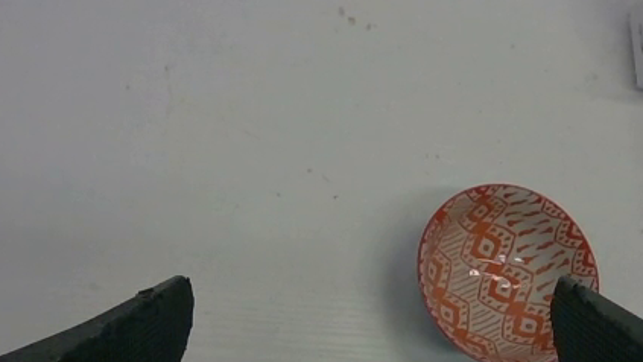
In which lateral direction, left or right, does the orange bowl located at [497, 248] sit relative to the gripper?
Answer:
I'd say right.
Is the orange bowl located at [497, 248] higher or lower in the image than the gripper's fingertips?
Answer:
The orange bowl located at [497, 248] is higher in the image.
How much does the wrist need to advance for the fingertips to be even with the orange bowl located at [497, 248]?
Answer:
About 17.7 centimetres.
